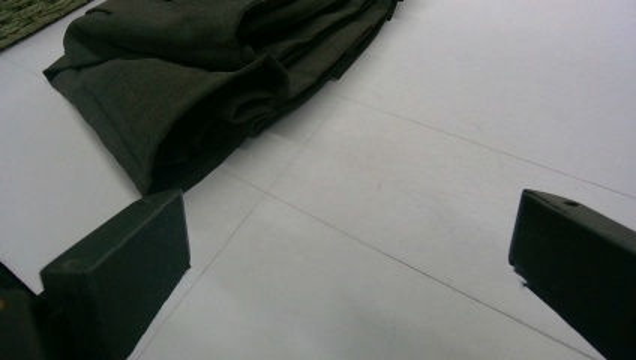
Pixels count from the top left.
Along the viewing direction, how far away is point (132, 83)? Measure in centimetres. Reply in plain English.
From the lens, point (132, 83) is about 20.1 cm away.
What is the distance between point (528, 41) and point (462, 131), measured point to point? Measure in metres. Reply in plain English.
The estimated distance from point (462, 131) to point (528, 41) is 0.116 m.
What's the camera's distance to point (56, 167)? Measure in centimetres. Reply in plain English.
The camera sees point (56, 167) at a depth of 22.0 cm.
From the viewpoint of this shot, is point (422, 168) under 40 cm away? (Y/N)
Y
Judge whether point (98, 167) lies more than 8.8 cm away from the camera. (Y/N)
Y
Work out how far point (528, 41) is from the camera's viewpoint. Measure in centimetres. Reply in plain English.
The distance from the camera to point (528, 41) is 25.6 cm.
